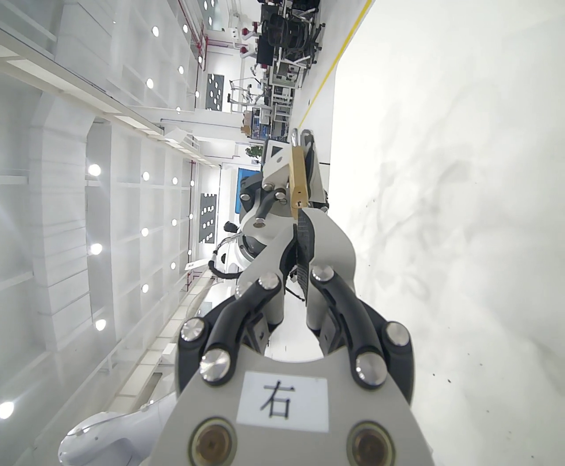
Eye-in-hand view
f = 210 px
If I'm looking through this camera, how far away is pixel (243, 68)? Answer in a sentence.
The z-distance from the camera to pixel (243, 68) is 19.4 ft.
distance from camera to pixel (148, 197)? Answer in a sentence.
From where the picture was taken, pixel (148, 197) is about 15.4 ft away.
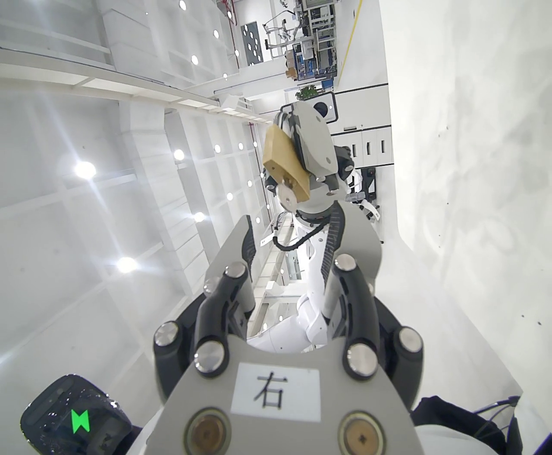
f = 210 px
If I'm looking through this camera, how far away is pixel (266, 210)? Answer in a sentence.
The z-distance from the camera to pixel (266, 210) is 22.5 ft.
distance from camera to pixel (499, 387)? Answer in a sentence.
From where the picture was taken, pixel (499, 387) is about 3.8 ft away.
